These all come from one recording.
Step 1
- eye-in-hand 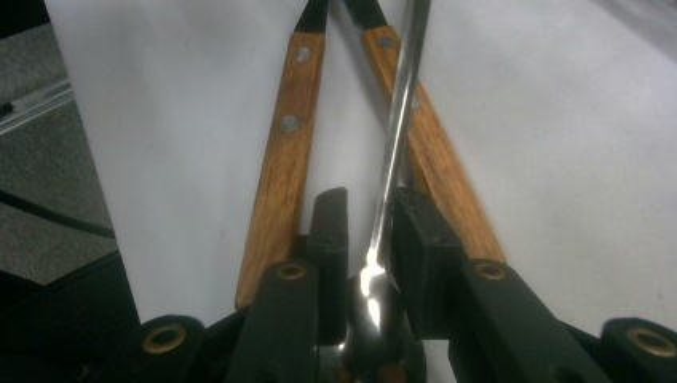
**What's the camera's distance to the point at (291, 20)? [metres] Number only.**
0.156

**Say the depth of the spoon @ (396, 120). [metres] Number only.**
0.102

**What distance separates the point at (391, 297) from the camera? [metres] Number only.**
0.083

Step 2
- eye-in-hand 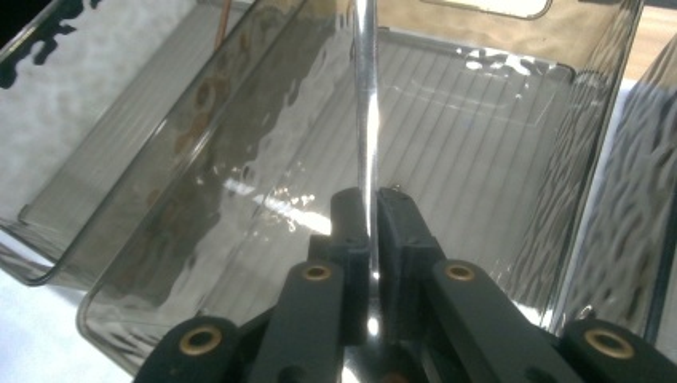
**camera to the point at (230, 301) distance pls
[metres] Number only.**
0.203

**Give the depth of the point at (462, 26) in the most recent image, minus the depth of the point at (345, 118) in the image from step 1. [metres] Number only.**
0.108

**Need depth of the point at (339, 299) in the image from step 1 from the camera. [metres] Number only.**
0.073

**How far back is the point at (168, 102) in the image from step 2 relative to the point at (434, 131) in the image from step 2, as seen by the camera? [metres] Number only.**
0.054

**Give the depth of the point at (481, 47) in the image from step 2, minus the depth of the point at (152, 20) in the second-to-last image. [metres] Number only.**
0.086

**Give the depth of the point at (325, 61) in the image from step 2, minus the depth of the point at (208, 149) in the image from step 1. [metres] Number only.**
0.102

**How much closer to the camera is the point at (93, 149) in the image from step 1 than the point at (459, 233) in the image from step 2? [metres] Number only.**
0.059

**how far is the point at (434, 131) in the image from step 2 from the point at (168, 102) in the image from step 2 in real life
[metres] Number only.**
0.212

